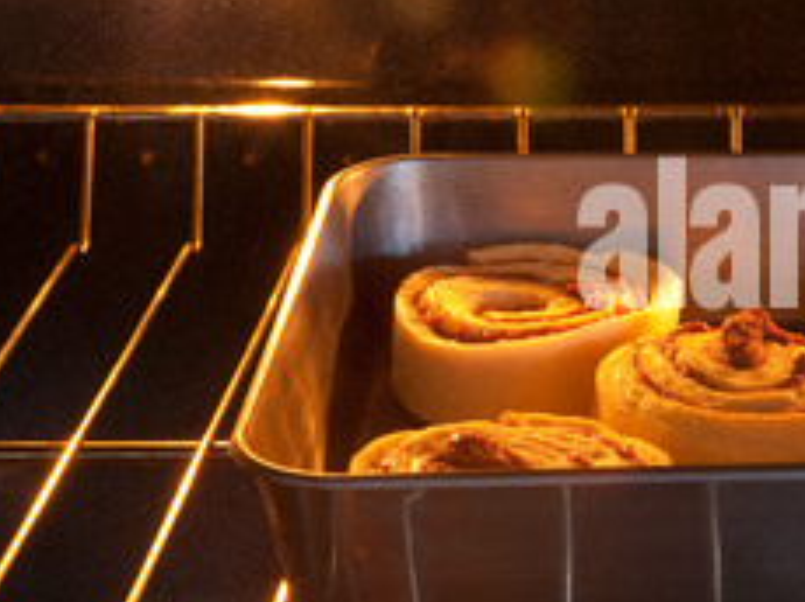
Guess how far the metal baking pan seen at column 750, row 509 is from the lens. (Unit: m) 0.575 m
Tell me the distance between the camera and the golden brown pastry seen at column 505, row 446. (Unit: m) 0.642 m
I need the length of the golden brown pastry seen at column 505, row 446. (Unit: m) 0.078 m
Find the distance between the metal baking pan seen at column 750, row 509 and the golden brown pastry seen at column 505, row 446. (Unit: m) 0.092 m
